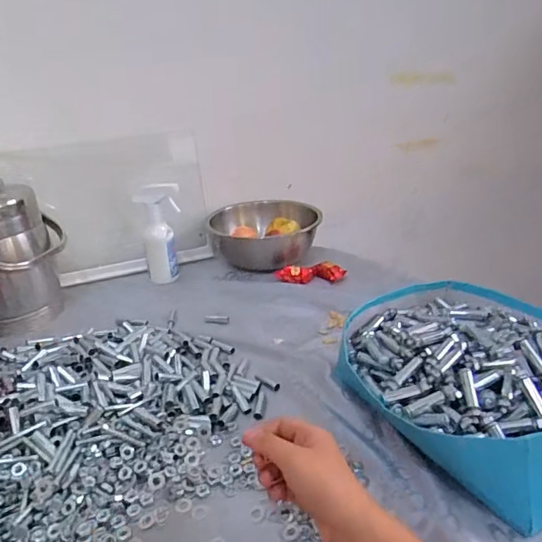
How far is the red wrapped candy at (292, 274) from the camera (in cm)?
90.7
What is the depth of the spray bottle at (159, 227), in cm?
92.2
